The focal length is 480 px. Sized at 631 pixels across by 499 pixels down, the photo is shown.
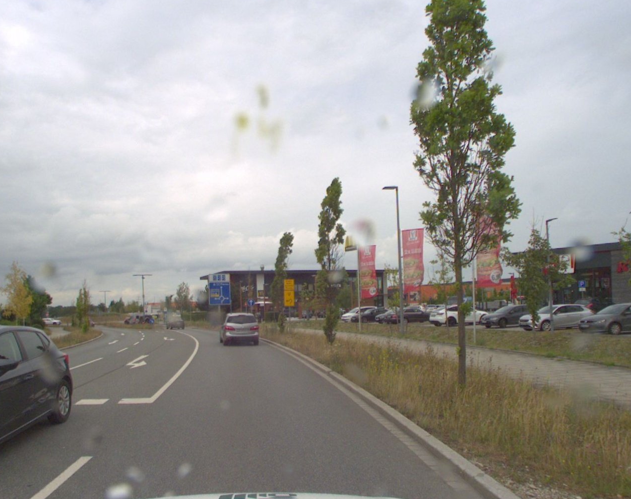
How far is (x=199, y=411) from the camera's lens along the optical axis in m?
7.09

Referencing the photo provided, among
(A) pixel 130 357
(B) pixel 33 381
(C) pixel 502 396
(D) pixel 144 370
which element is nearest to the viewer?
(B) pixel 33 381

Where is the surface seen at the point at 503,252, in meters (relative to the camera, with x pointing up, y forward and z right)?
(-0.24, 21.40, 7.58)

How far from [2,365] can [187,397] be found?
4.06 metres

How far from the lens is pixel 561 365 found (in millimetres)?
11377

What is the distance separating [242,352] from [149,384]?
8.44m

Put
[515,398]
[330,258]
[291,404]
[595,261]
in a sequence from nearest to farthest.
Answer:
1. [515,398]
2. [291,404]
3. [330,258]
4. [595,261]

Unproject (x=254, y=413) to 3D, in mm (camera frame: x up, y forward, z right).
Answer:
(-2417, 6976, -936)

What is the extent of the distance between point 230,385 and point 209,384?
54 cm

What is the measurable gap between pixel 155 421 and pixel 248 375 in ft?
16.9

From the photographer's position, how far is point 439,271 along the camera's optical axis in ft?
94.2

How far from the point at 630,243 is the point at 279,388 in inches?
473

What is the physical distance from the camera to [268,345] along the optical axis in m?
22.8

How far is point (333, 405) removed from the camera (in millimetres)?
7692

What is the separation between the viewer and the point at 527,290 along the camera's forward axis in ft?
70.0

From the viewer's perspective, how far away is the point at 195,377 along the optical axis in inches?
436

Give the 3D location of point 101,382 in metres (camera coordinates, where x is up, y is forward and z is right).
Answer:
(-2.96, 10.17, -4.90)

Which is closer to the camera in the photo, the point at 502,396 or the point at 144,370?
the point at 502,396

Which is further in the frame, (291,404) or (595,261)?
(595,261)

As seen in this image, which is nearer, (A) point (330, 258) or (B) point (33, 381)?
(B) point (33, 381)

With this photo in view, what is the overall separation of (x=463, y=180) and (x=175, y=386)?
22.1ft

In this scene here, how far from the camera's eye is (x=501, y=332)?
29414mm

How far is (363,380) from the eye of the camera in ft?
31.5
